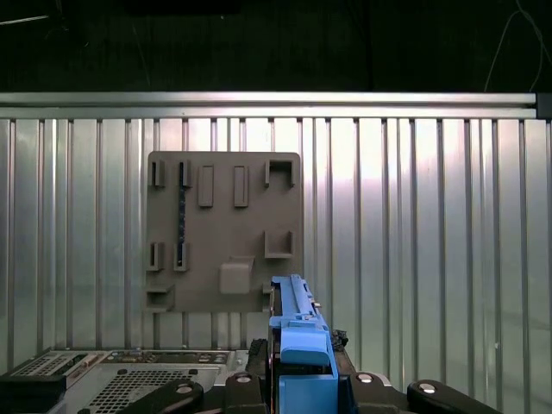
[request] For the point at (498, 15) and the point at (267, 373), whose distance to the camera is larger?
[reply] The point at (498, 15)
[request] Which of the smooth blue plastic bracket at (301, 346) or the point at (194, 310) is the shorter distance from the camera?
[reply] The smooth blue plastic bracket at (301, 346)
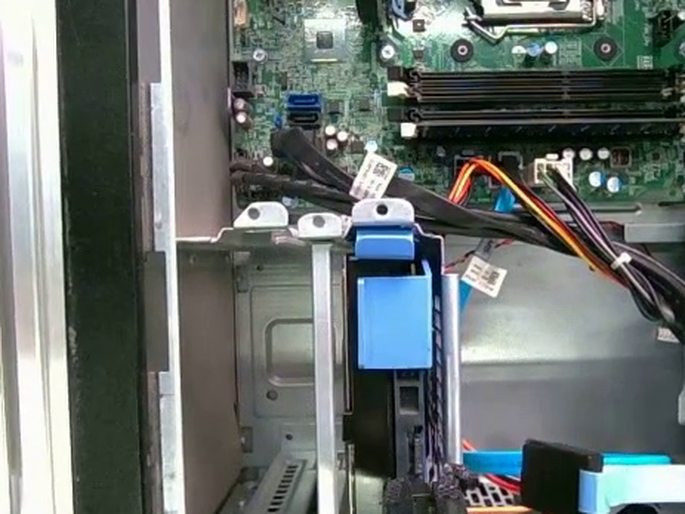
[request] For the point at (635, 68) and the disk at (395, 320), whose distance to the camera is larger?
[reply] The point at (635, 68)
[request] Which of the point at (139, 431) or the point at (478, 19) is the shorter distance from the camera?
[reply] The point at (139, 431)
